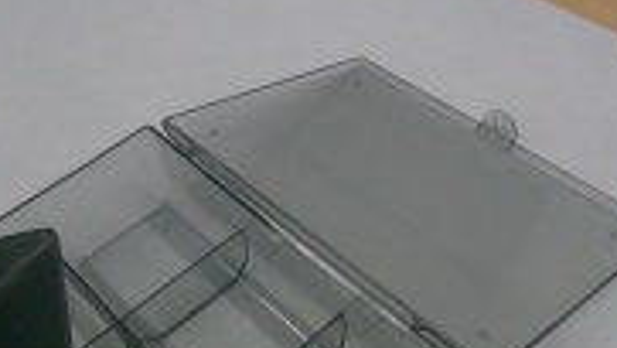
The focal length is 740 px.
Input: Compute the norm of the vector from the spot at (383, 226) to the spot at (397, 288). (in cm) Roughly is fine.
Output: roughly 3 centimetres
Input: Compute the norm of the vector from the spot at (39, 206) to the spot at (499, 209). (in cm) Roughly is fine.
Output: roughly 19 centimetres
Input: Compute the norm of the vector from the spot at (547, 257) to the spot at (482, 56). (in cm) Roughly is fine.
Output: roughly 13 centimetres
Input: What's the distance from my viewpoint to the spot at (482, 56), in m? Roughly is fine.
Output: It's roughly 0.39 metres from the lens.
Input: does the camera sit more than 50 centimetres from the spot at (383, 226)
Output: No.
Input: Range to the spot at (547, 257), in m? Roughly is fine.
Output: The depth is 0.30 metres.
